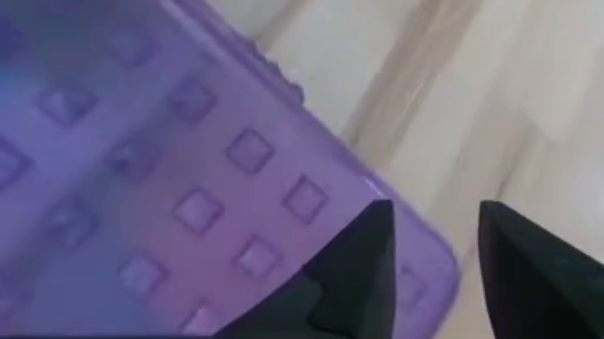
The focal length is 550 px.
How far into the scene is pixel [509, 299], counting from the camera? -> Approximately 3.3 inches
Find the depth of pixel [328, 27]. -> Approximately 7.9 inches
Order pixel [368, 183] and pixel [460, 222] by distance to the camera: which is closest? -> Pixel [368, 183]
